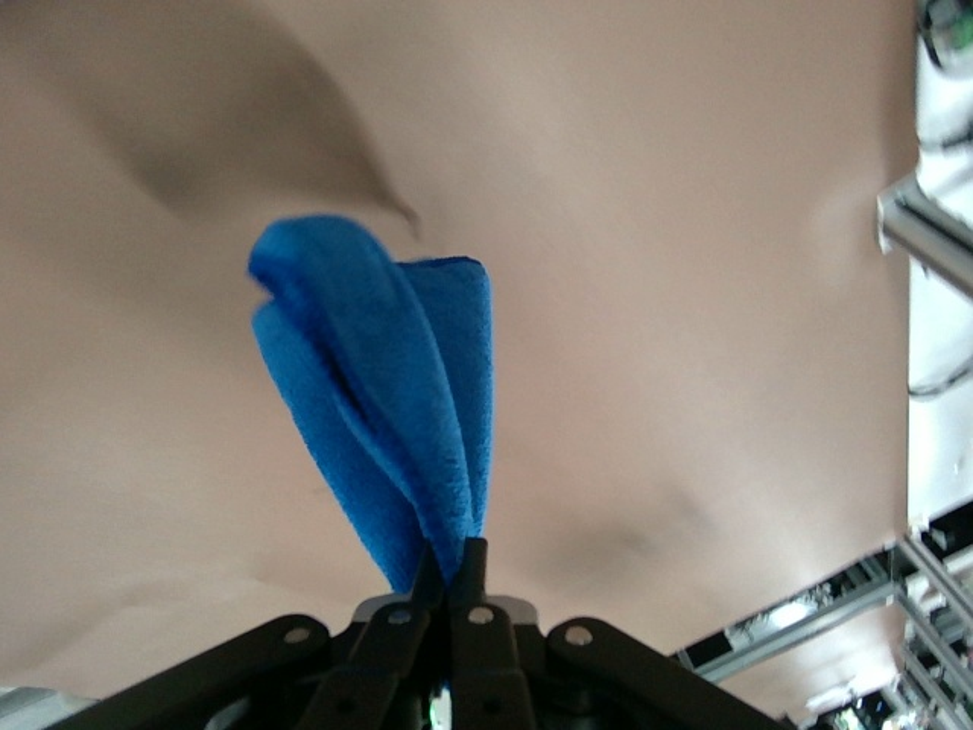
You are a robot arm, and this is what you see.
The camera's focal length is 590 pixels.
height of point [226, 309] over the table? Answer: 0.000 m
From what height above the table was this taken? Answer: 0.395 m
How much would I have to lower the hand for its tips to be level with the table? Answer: 0.326 m
